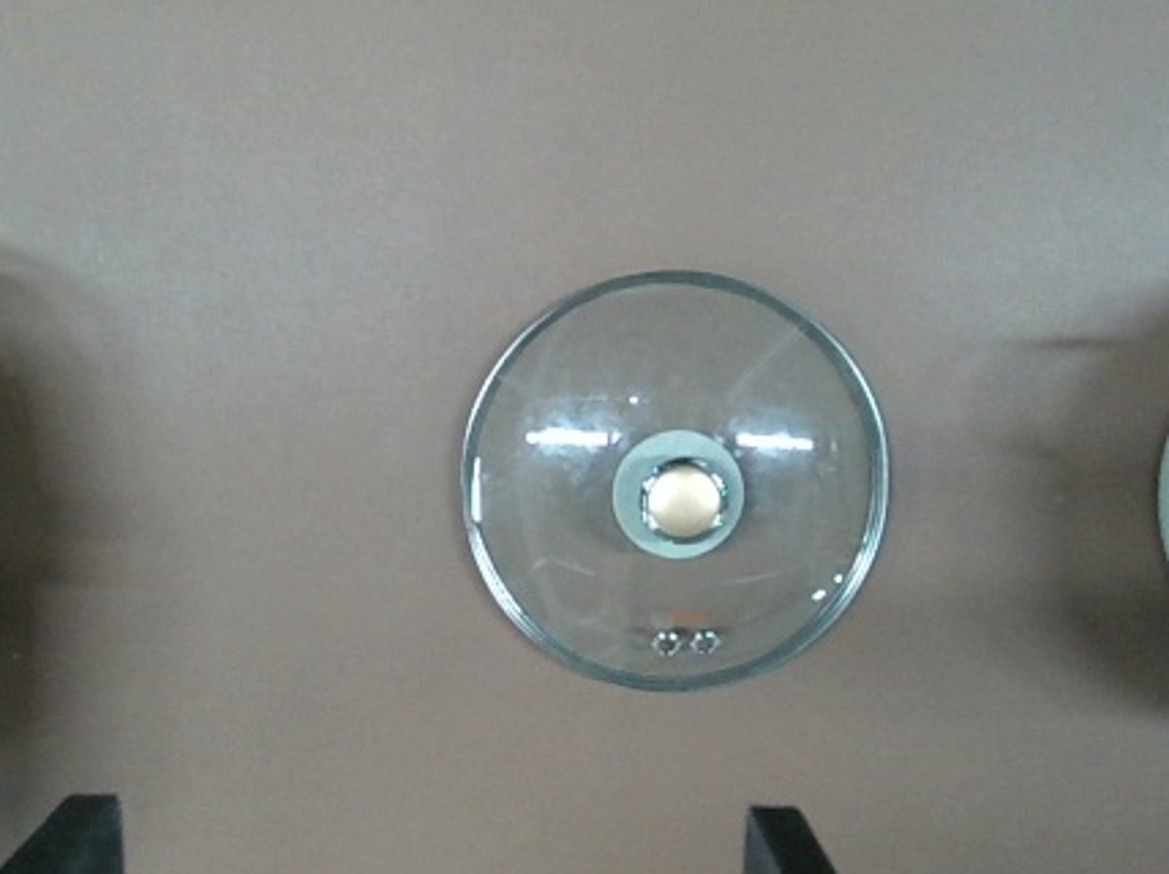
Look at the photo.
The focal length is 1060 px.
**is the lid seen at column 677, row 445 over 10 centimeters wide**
yep

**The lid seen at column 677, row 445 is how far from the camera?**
about 56.9 centimeters

